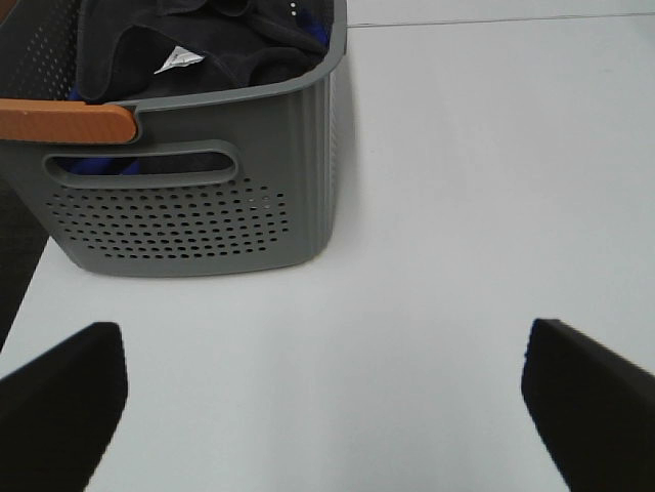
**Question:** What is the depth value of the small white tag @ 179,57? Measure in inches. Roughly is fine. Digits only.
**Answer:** 16

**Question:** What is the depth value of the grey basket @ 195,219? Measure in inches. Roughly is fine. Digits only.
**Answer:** 14

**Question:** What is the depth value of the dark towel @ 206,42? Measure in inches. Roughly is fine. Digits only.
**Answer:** 18

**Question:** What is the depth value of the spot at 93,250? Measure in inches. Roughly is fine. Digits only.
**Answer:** 16

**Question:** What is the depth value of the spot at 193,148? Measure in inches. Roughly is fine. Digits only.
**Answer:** 12

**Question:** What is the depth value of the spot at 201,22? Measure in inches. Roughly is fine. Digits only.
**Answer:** 19

